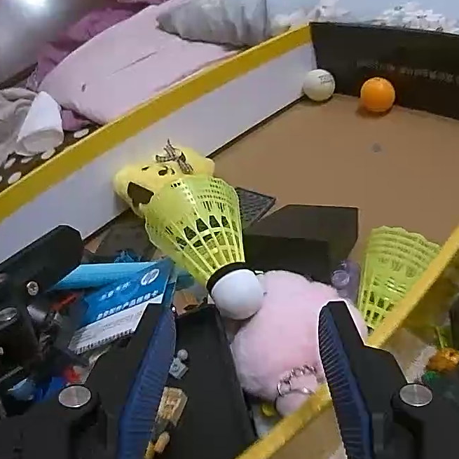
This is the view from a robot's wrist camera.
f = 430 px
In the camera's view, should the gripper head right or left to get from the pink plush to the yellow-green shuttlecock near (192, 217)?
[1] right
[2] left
2
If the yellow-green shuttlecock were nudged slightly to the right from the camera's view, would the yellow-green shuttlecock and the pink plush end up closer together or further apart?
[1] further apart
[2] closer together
2
